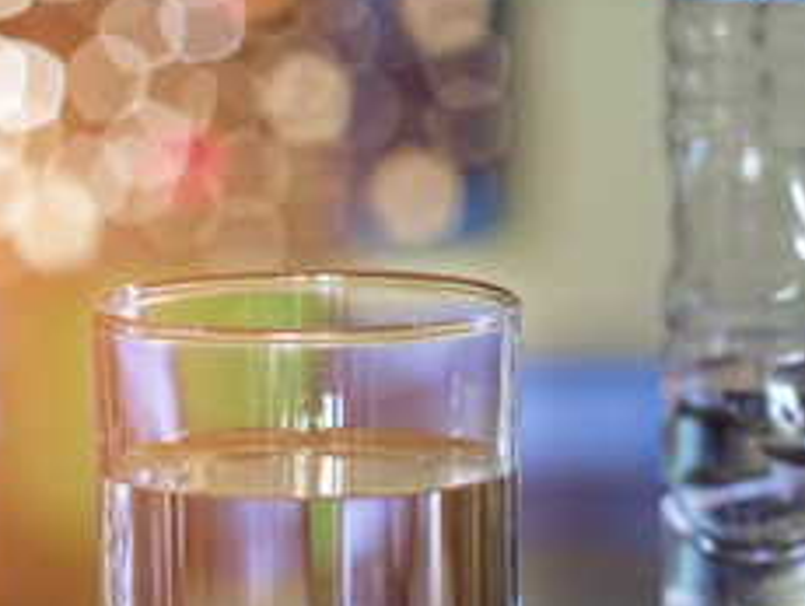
- Depth estimate for the glass rim, please. I need it in mm. Answer in JSON.
- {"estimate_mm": 751}
- What is the longest measurement of the glass rim in mm? Answer in JSON.
- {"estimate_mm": 67}
